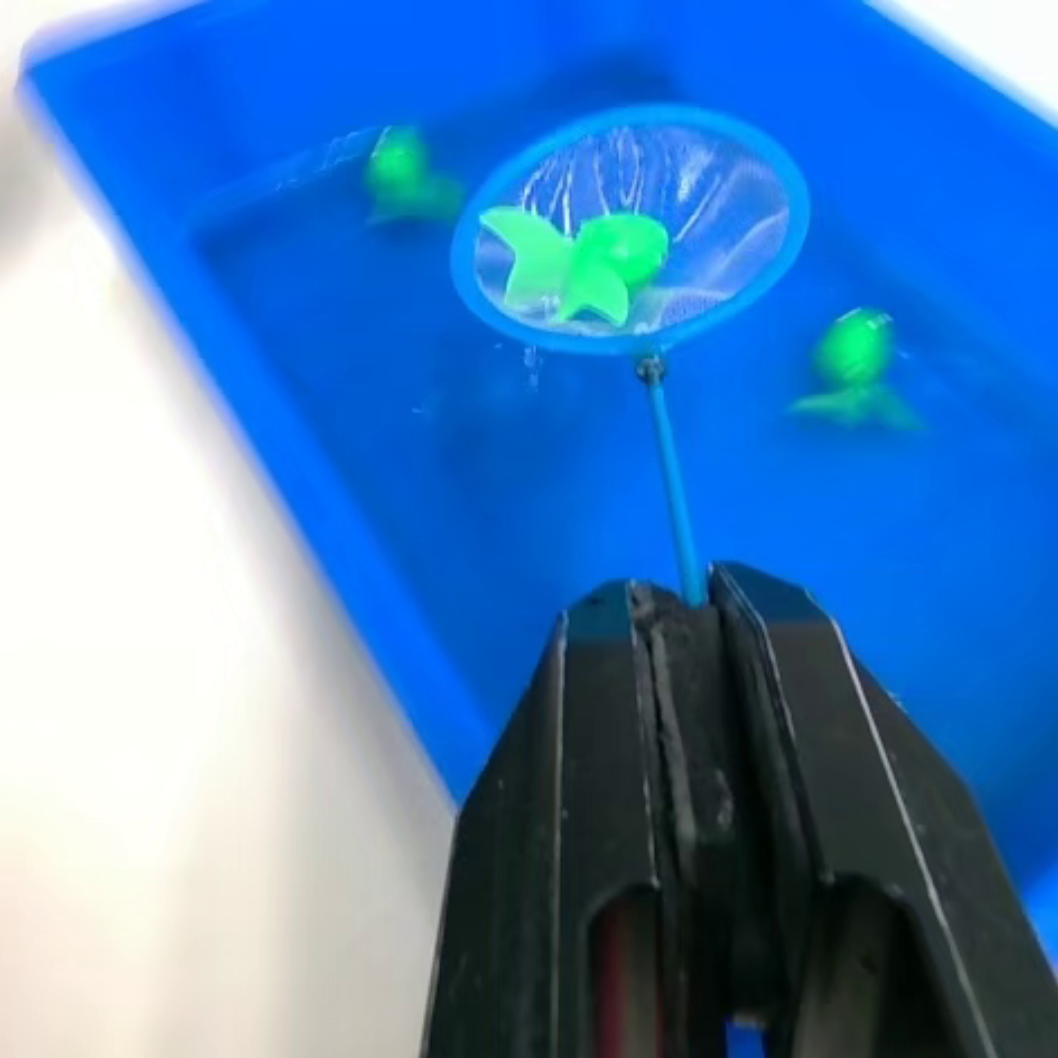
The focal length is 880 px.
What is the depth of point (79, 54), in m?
0.239
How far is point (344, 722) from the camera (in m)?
0.218
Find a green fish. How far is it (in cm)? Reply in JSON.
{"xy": [855, 353], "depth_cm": 22.9}
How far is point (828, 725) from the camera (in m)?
0.063
